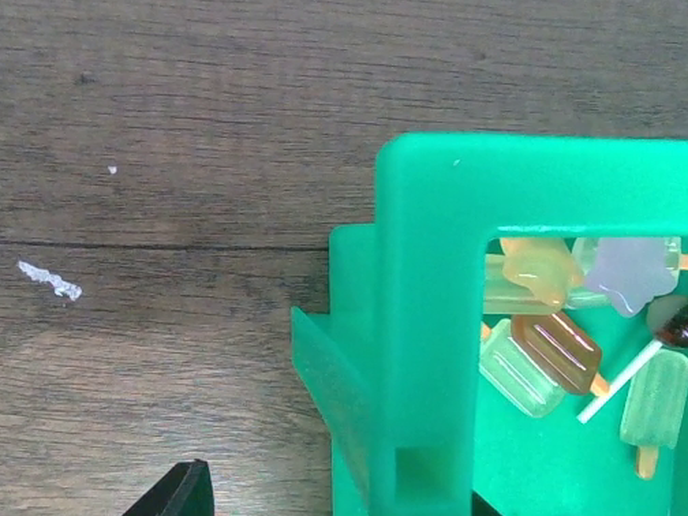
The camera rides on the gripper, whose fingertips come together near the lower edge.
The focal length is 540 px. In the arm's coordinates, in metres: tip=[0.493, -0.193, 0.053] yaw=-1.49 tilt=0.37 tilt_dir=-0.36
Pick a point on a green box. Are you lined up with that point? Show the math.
Green box: pixel (426, 434)
Spot straight below the gripper: (282, 420)
Offset right in the image ~ 0.005 m
Offset up in the image ~ 0.025 m (measured in the arm's xy plane; from this camera angle, the point appears below the landing spot)
Image right, in the arm's axes = (cos(yaw), sin(yaw)) = (cos(-1.49), sin(-1.49)) = (0.081, -0.997)
Image up, in the arm's axes = (-sin(yaw), cos(yaw)) = (0.997, 0.081)
Move = offset right * image right + offset up * image up = 0.005 * (0.081, -0.997) + 0.025 * (0.997, 0.081) = (0.025, -0.003) m
New position = tip + move = (0.493, -0.193) + (0.025, -0.003) = (0.518, -0.196) m
Length of the move = sqrt(0.025**2 + (-0.003)**2) = 0.025 m
Lined up (within 0.02 m)? 0.025 >= 0.02, so no
